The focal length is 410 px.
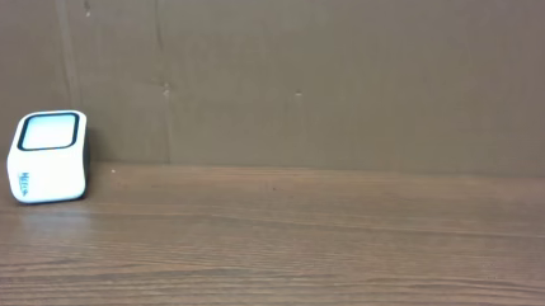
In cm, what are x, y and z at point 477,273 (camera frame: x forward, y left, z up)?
(40.9, -20.1, -11.9)

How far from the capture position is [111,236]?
0.447 meters

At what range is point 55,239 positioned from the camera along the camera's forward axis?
438mm

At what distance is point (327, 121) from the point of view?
60.5 centimetres

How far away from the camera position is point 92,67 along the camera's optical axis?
0.591 metres

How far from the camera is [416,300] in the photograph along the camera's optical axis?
36.9 cm

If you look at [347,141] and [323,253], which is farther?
[347,141]

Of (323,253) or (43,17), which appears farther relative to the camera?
(43,17)

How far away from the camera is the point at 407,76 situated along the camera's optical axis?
0.576m

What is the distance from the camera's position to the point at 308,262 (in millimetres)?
416

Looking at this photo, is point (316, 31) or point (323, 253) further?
point (316, 31)

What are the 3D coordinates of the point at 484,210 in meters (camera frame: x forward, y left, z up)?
(0.533, -0.269, -0.073)

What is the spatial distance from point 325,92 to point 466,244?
0.874 ft

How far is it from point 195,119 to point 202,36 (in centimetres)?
12.1

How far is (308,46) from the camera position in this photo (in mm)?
566

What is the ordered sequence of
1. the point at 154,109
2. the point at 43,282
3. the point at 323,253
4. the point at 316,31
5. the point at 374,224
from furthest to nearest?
the point at 154,109
the point at 316,31
the point at 374,224
the point at 323,253
the point at 43,282

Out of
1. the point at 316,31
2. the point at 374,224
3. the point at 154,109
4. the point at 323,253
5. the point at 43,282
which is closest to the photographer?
the point at 43,282

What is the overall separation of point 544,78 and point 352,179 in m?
0.281

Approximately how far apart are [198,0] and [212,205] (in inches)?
10.60

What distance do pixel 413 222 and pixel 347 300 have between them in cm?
17.2

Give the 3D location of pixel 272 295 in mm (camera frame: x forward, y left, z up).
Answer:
(369, 0, -130)

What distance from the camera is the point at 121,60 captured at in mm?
584

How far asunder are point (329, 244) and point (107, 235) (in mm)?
247
